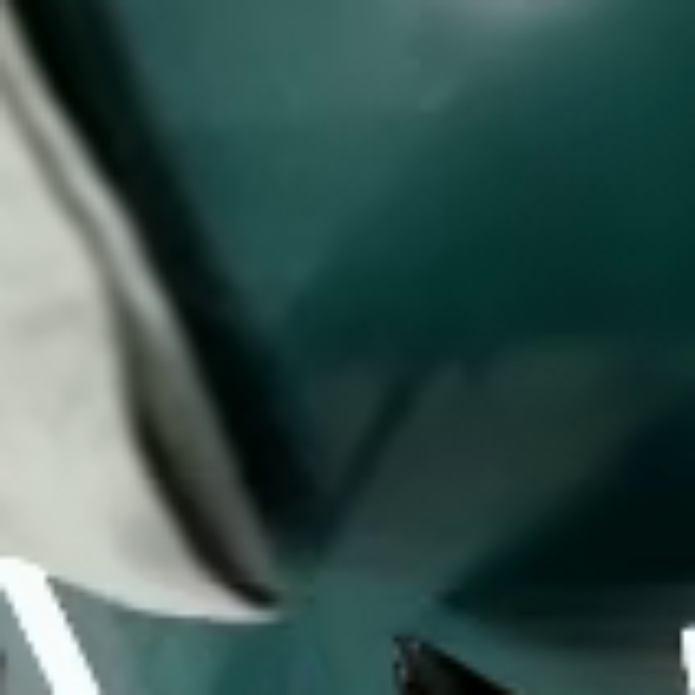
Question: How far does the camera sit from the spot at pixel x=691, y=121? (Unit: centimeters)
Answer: 12.9

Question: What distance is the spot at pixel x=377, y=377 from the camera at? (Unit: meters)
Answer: 0.159

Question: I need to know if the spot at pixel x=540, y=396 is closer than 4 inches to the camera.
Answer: no

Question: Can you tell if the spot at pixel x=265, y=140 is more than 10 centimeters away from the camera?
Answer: yes

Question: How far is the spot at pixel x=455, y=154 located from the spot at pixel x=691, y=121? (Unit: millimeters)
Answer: 21

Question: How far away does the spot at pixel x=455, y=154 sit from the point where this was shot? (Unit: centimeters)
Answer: 13.9

